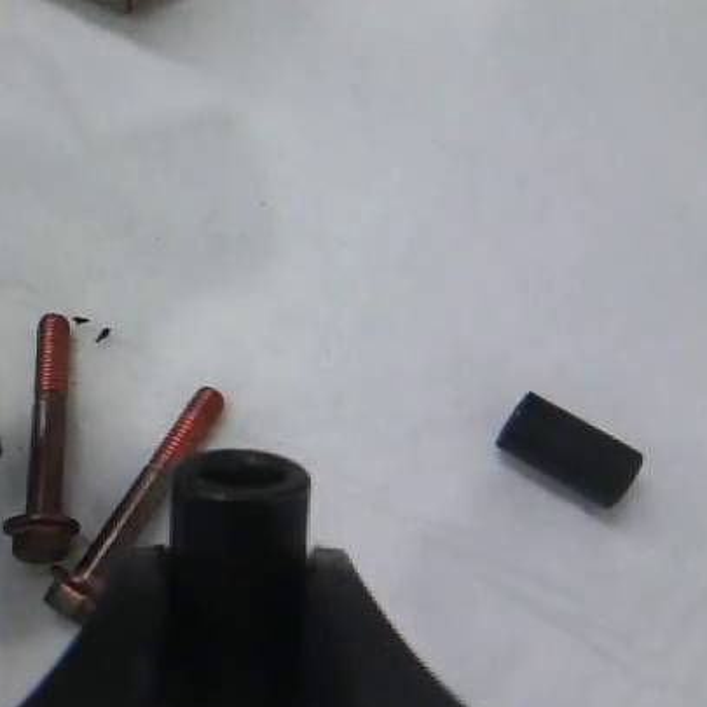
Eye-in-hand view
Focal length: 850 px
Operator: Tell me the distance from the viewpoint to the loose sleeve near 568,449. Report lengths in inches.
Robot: 9.1 in.
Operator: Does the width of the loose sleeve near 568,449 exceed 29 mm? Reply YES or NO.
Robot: NO.
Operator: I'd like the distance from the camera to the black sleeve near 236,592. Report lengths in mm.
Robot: 106 mm.
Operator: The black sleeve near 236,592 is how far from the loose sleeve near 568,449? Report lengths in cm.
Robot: 15.5 cm.
